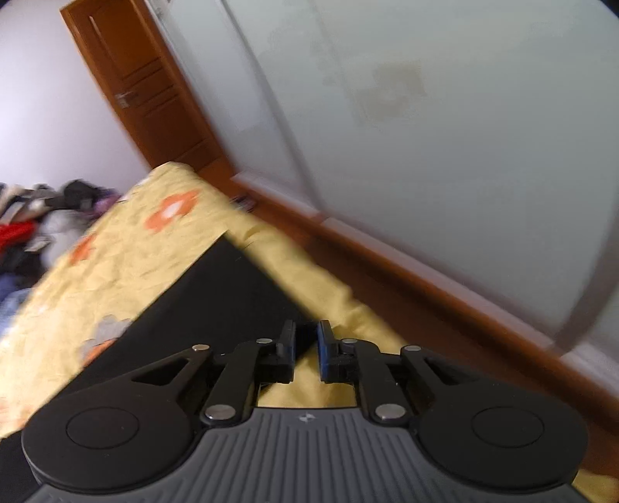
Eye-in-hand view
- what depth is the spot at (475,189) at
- approx. 36.9 centimetres
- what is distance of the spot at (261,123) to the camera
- approx. 82.8 centimetres
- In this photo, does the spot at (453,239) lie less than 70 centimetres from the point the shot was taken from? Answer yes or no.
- yes
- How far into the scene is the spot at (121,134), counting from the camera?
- approx. 187.4 centimetres
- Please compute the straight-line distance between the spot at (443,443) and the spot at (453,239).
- approx. 51.9 centimetres
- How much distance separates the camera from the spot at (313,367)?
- approx. 14.8 centimetres
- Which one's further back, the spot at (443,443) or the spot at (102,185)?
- the spot at (102,185)
